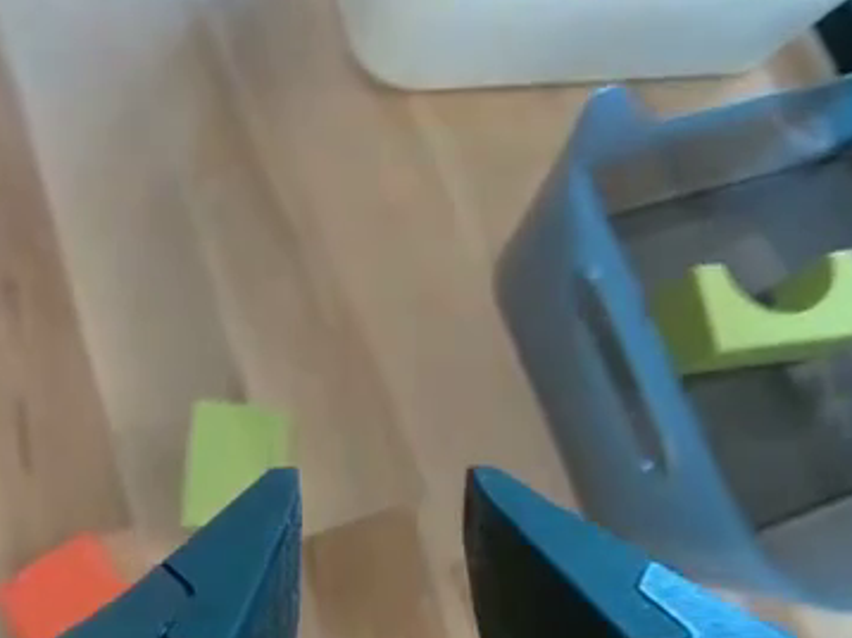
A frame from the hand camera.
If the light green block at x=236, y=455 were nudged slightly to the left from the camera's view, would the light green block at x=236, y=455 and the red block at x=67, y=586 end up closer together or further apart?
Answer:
closer together
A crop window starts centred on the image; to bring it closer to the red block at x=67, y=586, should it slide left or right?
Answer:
left
